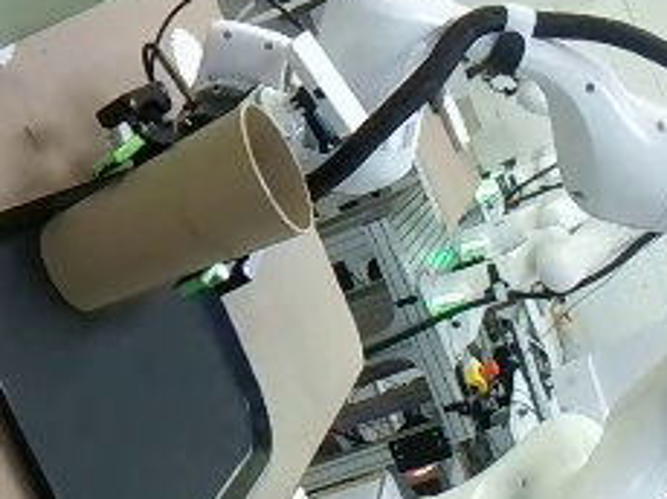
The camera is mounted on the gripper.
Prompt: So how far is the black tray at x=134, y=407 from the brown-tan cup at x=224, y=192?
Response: 169mm

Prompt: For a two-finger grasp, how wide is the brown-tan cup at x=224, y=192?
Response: 69mm

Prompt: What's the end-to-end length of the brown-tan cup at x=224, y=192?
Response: 168mm

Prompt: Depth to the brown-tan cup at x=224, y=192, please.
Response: 602mm

